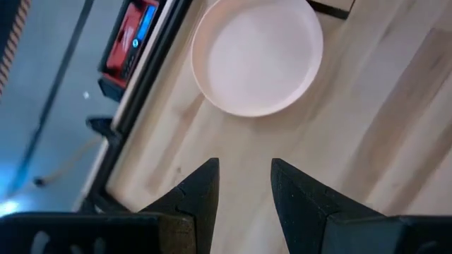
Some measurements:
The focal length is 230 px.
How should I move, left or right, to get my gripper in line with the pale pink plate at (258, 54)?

Right

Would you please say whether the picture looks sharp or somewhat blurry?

Somewhat blurry

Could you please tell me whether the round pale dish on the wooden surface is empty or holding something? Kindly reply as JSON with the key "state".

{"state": "empty"}

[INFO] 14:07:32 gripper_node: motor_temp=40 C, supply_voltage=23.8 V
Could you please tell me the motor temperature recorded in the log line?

40 C

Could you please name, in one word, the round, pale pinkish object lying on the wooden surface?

Plate

